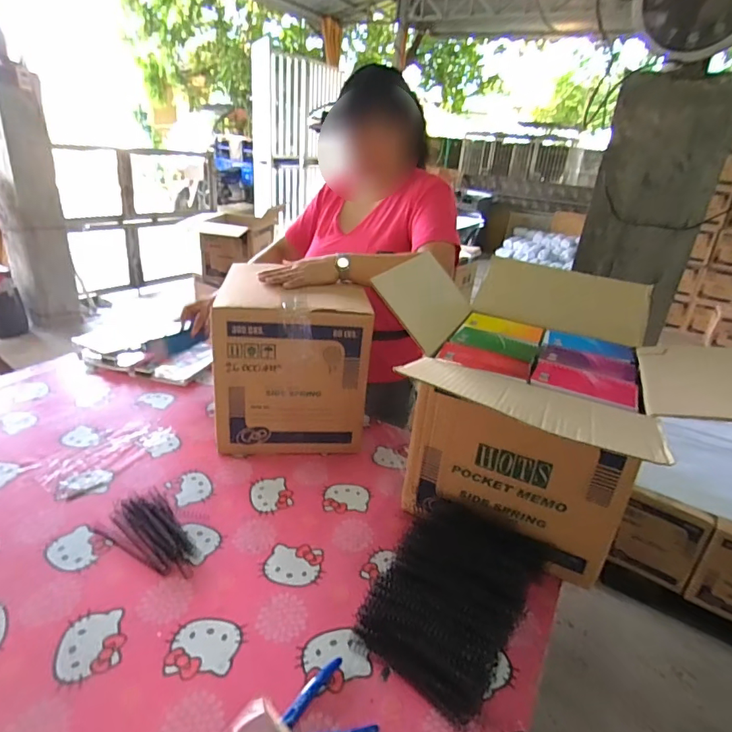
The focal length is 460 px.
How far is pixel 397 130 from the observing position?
109.3 cm

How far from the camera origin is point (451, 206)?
3.442ft

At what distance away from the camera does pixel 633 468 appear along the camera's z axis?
602mm

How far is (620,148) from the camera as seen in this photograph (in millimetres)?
1250

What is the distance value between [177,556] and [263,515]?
14.3 cm

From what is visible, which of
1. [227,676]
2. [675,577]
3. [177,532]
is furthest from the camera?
[675,577]

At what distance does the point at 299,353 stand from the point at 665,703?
155.7 centimetres

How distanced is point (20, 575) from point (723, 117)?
66.27 inches

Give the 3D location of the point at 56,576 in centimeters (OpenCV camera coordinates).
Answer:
(-41.7, 28.1, 63.0)

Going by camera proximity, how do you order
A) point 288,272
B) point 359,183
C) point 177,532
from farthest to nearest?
point 359,183 > point 288,272 > point 177,532

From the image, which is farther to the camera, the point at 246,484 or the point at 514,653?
the point at 246,484

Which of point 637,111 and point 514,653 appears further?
point 637,111

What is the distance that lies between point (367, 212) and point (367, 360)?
0.485m

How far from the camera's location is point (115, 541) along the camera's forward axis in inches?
27.06

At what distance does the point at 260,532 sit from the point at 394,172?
86.7cm

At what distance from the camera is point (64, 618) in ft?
1.909

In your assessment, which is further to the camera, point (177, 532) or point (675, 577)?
point (675, 577)

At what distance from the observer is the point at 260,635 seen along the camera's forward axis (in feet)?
1.930

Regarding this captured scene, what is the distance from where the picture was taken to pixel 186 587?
2.077 feet

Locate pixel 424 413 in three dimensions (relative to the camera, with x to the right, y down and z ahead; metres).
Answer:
(0.088, 0.070, 0.708)

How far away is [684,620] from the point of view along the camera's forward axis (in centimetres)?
161.5

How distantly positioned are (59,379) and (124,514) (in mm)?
516

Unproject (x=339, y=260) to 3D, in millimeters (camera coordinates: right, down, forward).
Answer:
(-55, -216, 936)
